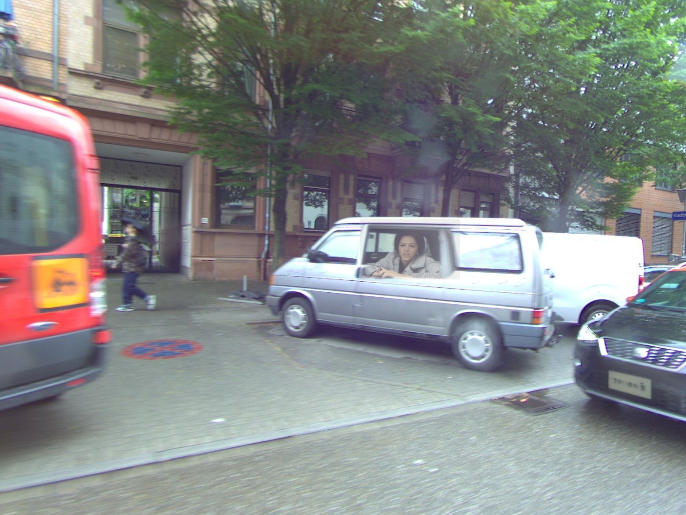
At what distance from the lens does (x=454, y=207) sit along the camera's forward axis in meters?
17.5

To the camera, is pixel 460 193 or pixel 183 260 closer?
pixel 183 260

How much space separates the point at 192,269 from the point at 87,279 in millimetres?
9703

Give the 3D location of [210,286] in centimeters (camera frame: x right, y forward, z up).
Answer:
(-349, 1168, -73)

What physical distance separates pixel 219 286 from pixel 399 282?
22.6 feet

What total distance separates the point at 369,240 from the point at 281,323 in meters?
2.07

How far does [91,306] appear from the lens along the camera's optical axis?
356 cm

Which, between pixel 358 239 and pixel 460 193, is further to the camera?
pixel 460 193

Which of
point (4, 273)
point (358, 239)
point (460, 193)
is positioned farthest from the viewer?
point (460, 193)

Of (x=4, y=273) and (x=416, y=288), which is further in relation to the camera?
(x=416, y=288)

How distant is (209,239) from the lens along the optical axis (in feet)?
43.5

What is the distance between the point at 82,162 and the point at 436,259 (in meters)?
4.17

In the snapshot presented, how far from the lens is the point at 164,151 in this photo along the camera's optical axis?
13835 mm

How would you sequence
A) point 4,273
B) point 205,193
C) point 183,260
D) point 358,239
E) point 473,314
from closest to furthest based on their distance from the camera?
point 4,273, point 473,314, point 358,239, point 205,193, point 183,260

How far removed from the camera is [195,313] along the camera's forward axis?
816 centimetres

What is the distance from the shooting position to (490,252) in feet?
18.4

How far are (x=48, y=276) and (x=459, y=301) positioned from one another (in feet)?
14.4

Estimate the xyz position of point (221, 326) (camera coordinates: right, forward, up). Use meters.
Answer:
(-2.00, 7.25, -1.10)

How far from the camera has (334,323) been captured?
673cm

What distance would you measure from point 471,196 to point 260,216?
9218mm

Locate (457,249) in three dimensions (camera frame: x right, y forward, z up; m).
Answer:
(1.57, 5.81, 0.10)

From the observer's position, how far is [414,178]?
1645cm

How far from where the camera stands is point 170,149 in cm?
1337
